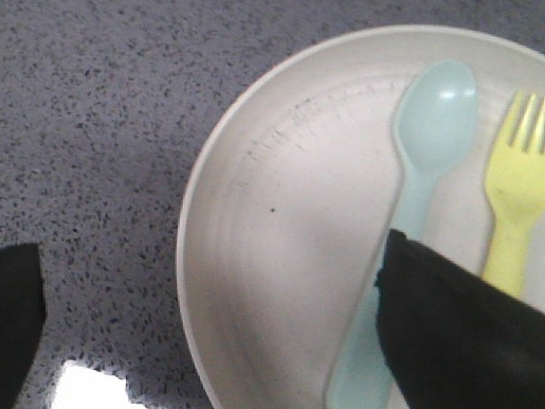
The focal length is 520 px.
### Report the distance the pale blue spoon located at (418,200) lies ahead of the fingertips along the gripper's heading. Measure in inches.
The gripper's remaining advance to be level with the pale blue spoon located at (418,200) is 4.1 in.

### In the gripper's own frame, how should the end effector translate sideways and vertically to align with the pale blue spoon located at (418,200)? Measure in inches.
In the tool frame, pointing the fingers straight at the pale blue spoon located at (418,200) calls for a shift of 3.6 in to the right and 0.9 in down.

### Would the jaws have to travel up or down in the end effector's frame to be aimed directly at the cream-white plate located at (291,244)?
In the gripper frame, pointing straight at the cream-white plate located at (291,244) requires the gripper to move down.

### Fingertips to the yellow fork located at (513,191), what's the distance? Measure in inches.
Straight-line range from the fingertips to the yellow fork located at (513,191): 6.7 in.

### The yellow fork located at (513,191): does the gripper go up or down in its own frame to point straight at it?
To aim directly at the yellow fork located at (513,191), the end effector must shift, in its own frame, down.

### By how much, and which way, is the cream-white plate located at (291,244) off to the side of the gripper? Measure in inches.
I need to move sideways to line up with the cream-white plate located at (291,244), and the move is 1.5 in to the right.

